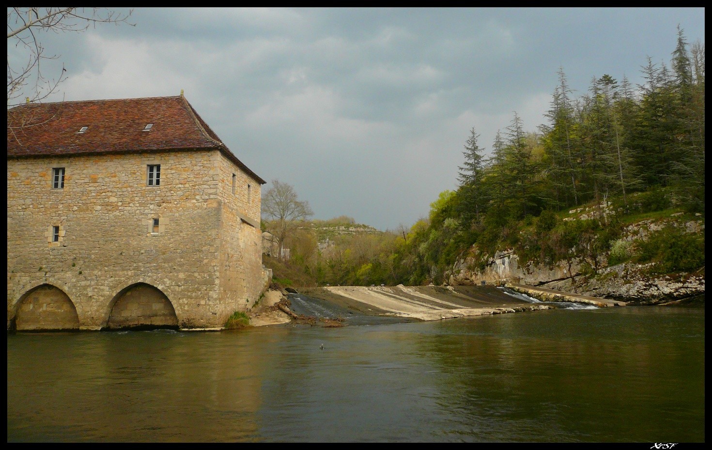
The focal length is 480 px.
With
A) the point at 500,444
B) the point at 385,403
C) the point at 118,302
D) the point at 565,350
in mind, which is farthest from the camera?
the point at 118,302

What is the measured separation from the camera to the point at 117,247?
18281 millimetres

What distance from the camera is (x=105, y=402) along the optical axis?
6.94 m

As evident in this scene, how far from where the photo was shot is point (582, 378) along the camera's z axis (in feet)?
26.7

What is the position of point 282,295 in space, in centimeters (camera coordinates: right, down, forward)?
(-351, 337, 2275)

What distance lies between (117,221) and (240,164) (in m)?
5.31

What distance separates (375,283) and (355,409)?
57002 millimetres

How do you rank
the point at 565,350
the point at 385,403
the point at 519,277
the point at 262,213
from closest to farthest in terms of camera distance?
1. the point at 385,403
2. the point at 565,350
3. the point at 519,277
4. the point at 262,213

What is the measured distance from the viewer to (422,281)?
51531 millimetres

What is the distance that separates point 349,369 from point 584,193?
37.1 meters

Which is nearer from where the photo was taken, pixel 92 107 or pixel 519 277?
pixel 92 107

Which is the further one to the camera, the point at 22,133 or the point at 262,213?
the point at 262,213

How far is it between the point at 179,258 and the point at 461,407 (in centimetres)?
1420

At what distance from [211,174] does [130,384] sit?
11106 millimetres

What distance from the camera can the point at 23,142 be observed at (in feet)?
64.3

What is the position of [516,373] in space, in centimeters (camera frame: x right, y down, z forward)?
(293, 271, 867)

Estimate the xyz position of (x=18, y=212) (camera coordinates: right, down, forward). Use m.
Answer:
(-13.40, -0.51, 18.89)

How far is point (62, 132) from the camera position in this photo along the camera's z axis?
20.1 meters

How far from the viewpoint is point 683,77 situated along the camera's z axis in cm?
4447

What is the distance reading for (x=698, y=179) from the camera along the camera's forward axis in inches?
1297

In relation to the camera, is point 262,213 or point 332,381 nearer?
point 332,381

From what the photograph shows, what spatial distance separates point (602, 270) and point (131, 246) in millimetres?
30623

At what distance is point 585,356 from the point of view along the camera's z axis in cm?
1057
